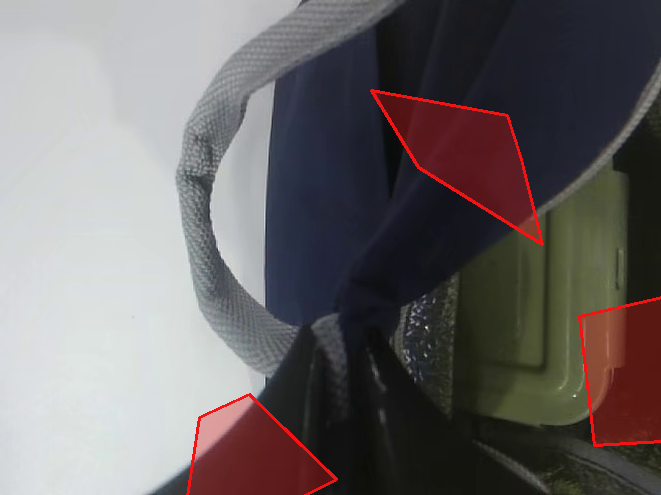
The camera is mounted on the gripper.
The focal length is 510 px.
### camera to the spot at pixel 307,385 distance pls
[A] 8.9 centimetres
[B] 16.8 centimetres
[A]

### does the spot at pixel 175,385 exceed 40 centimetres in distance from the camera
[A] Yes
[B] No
[B]

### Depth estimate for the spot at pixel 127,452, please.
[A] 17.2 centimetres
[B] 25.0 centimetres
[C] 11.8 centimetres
[B]

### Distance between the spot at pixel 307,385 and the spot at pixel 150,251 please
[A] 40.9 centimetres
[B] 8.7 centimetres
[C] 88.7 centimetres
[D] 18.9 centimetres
[D]

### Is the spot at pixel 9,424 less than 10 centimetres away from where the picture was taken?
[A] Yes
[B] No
[B]

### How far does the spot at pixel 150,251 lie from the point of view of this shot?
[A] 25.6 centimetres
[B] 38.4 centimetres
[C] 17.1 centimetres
[A]

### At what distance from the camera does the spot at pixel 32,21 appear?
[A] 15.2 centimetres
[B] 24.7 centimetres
[B]

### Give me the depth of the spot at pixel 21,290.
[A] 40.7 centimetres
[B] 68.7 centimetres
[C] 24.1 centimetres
[C]

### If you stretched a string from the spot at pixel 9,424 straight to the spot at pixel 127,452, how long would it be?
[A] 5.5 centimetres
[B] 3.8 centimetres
[A]

